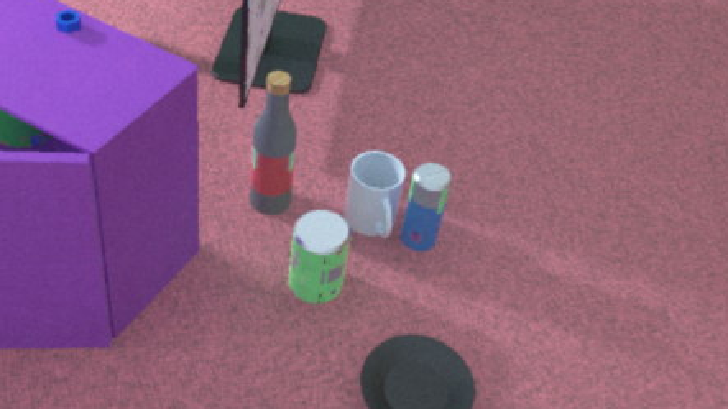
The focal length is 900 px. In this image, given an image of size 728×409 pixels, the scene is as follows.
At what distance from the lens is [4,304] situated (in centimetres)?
104.9

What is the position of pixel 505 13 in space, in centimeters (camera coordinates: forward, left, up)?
(173.8, -27.9, 37.5)

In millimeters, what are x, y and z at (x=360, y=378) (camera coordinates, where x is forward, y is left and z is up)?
(1119, 3, -211)

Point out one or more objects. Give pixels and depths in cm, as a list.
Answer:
- bottle (273,150): 121.4 cm
- can (426,206): 121.9 cm
- plate (418,386): 113.8 cm

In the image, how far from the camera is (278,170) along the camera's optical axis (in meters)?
1.243

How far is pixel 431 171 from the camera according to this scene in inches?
47.83

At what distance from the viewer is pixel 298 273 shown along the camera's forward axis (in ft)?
3.858

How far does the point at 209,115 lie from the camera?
143.7 cm

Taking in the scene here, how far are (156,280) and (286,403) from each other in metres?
0.232

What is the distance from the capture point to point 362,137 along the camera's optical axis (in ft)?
4.739

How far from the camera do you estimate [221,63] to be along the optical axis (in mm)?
1514

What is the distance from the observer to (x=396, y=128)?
1468 millimetres
